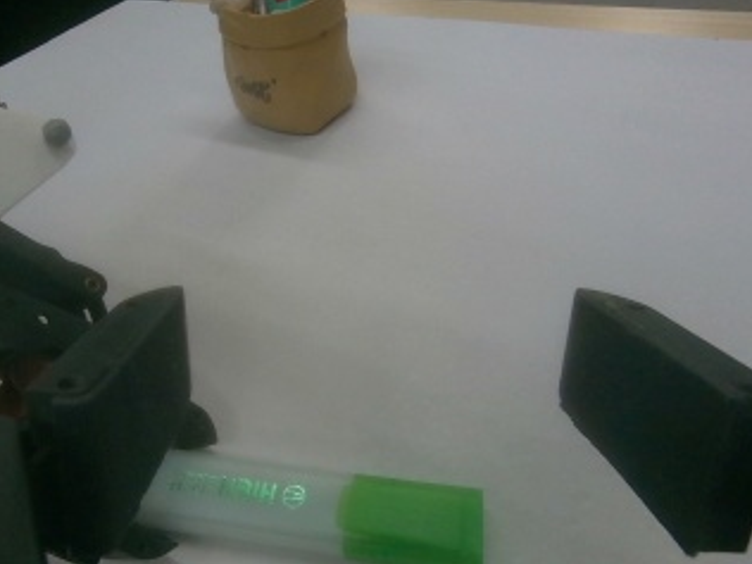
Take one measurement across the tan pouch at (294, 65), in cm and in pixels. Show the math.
Real size ~ 8.1 cm
Edge pixels: (224, 65), (353, 65)
Apparent size = 353 - 224 = 129 px
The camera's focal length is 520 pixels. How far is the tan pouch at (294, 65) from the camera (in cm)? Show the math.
Distance from the camera = focal length * real size / apparent size = 520 * 8.1 / 129 = 32.7 cm
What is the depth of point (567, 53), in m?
0.354
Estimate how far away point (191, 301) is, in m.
0.248
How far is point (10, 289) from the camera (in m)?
0.152
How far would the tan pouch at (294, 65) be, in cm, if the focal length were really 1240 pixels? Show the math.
Distance from the camera = focal length * real size / apparent size = 1240 * 8.1 / 129 = 77.9 cm
